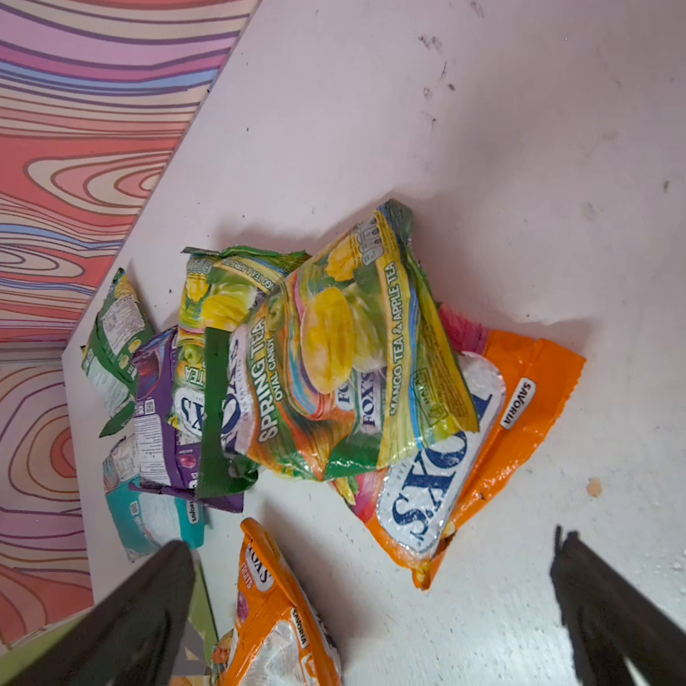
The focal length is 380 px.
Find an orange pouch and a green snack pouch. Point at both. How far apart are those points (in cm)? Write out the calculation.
Orange pouch: pixel (413, 501), depth ≈ 18.7 cm
Green snack pouch: pixel (348, 389), depth ≈ 17.8 cm
Difference in the image plane ≈ 6.0 cm
Depth difference = 18.7 − 17.8 = 0.9 cm
Straight-line distance = √(difference in the image plane² + depth difference²) = √(6.0² + 0.9²) = 6.1 cm
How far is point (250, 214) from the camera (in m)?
0.33
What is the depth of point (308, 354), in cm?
19.5
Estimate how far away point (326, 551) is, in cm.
27.6
